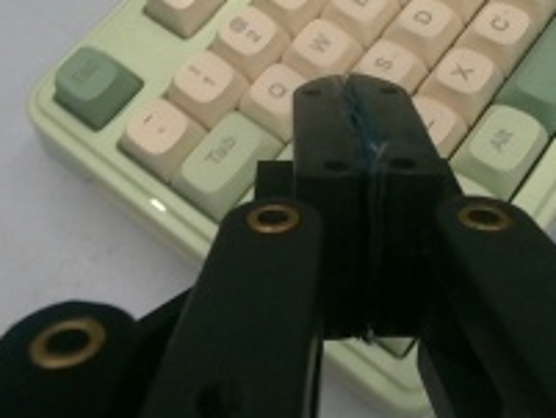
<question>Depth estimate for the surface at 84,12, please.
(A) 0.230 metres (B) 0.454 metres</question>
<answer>A</answer>
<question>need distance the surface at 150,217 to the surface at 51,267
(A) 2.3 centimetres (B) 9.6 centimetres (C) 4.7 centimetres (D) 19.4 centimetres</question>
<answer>C</answer>
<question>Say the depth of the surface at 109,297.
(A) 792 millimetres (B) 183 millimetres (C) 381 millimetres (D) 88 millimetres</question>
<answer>B</answer>
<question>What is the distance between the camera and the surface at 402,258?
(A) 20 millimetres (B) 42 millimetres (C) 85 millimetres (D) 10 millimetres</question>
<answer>C</answer>
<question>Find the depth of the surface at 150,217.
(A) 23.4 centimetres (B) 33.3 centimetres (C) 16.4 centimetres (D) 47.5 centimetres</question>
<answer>C</answer>
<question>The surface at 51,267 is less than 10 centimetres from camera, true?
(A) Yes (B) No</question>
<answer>B</answer>
